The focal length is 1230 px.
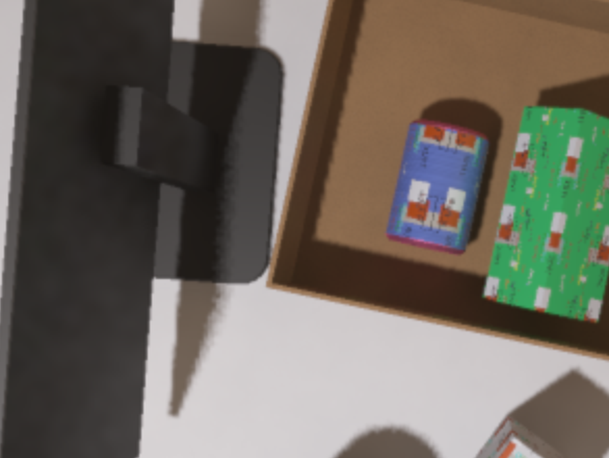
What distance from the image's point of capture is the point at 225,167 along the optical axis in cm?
116.4

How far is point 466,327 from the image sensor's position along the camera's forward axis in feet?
3.347

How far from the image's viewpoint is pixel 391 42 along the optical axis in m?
1.156

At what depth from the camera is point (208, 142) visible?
1.127m

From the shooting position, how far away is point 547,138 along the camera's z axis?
105.7 cm

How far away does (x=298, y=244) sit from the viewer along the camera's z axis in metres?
1.151

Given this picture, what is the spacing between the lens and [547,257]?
1030 millimetres

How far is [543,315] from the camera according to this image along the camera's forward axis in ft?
3.698

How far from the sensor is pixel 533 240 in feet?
3.440
